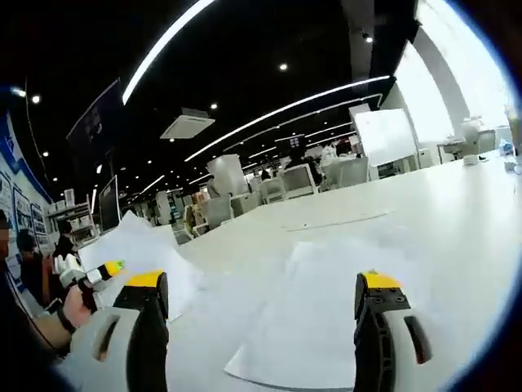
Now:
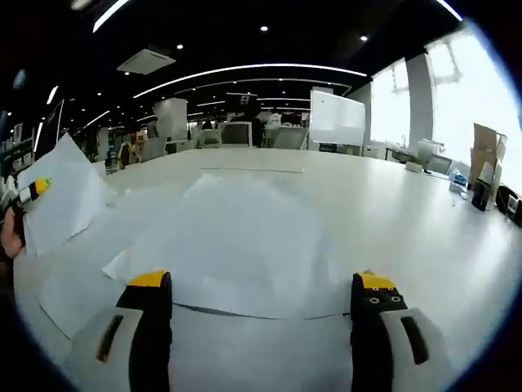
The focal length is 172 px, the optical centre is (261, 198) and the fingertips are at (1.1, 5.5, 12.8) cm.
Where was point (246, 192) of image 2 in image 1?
[348, 253]
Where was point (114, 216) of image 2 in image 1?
[212, 301]
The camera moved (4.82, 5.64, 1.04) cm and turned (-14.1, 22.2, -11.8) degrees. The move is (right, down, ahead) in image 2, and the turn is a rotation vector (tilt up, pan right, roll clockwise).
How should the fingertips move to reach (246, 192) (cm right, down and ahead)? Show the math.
Match in image 1: (348, 253)
Lens distortion: too large to triangulate
Estimated depth: about 30.3 cm
Right of the camera = (x - centre x) * depth / focal length = (246 - 261) * 30.3 / 172 = -2.6 cm
Down from the camera = (y - centre y) * depth / focal length = (192 - 198) * 30.3 / 172 = -1.1 cm
Offset = (right, down, depth) - fingertips = (-2.6, -1.1, 30.3) - (1.1, 5.5, 12.8) = (-3.7, -6.6, 17.5) cm
Between the fingers? no
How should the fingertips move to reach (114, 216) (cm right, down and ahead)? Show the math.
Match in image 1: (212, 301)
Lens distortion: too large to triangulate
Estimated depth: about 20.1 cm
Right of the camera: about -23.7 cm
Down from the camera: about 3.0 cm
Offset = (right, down, depth) - fingertips = (-23.7, 3.0, 20.1) - (1.1, 5.5, 12.8) = (-24.8, -2.5, 7.3) cm
Between the fingers? no
